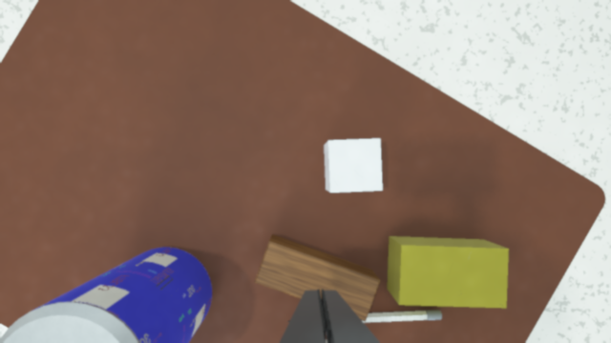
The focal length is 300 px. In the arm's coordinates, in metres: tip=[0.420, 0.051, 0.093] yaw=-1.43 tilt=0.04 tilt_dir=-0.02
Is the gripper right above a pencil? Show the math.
Pencil: at (404, 316)
Spot straight below the gripper: (311, 245)
Gap right in the picture ≈ 0.075 m
Gap up in the picture ≈ -0.057 m
Picture right, in the arm's axes = (cos(yaw), sin(yaw)) = (cos(-1.43), sin(-1.43)) = (0.140, -0.990)
Picture up, in the arm's axes = (-sin(yaw), cos(yaw)) = (0.990, 0.140)
Move = gap right * picture right + gap up * picture up = 0.075 * (0.140, -0.990) + (-0.057) * (0.990, 0.140) = (-0.046, -0.082) m
Target = tip + move = (0.420, 0.051) + (-0.046, -0.082) = (0.374, -0.031) m
Length of the move = sqrt((-0.046)^2 + (-0.082)^2) = 0.094 m
Lined up (within 0.02 m)? 0.094 >= 0.02, so no
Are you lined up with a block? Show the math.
Block: at (316, 272)
Spot straight below the gripper: (311, 245)
Gap right in the picture ≈ 0.002 m
Gap up in the picture ≈ -0.014 m
Picture right, in the arm's axes = (cos(yaw), sin(yaw)) = (cos(-1.43), sin(-1.43)) = (0.140, -0.990)
Picture up, in the arm's axes = (-sin(yaw), cos(yaw)) = (0.990, 0.140)
Move = gap right * picture right + gap up * picture up = 0.002 * (0.140, -0.990) + (-0.014) * (0.990, 0.140) = (-0.014, -0.004) m
Target = tip + move = (0.420, 0.051) + (-0.014, -0.004) = (0.406, 0.047) m
Length of the move = sqrt((-0.014)^2 + (-0.004)^2) = 0.015 m
Lined up (within 0.02 m)? 0.015 < 0.02, so yes
